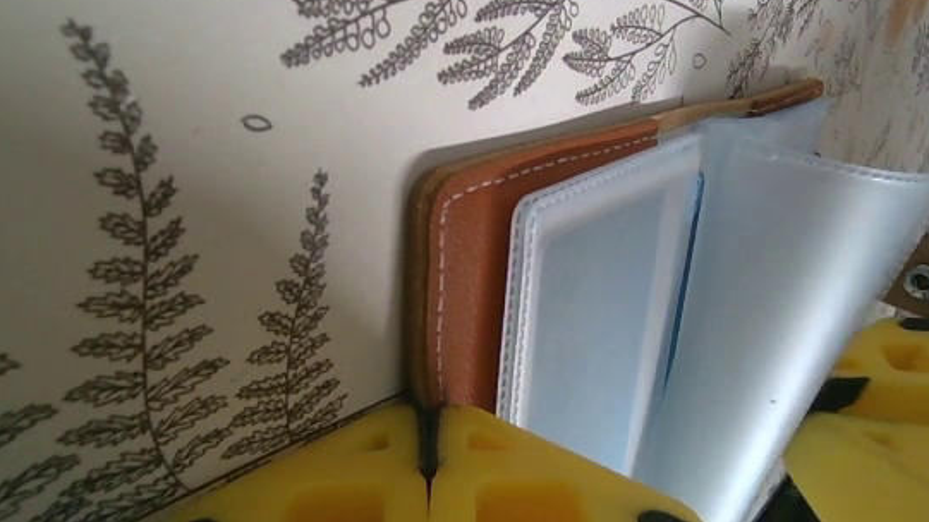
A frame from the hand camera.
Is the pointing axis of your fingers within 40 mm of the leather cover at (464, 280)? Reply YES or NO.
YES

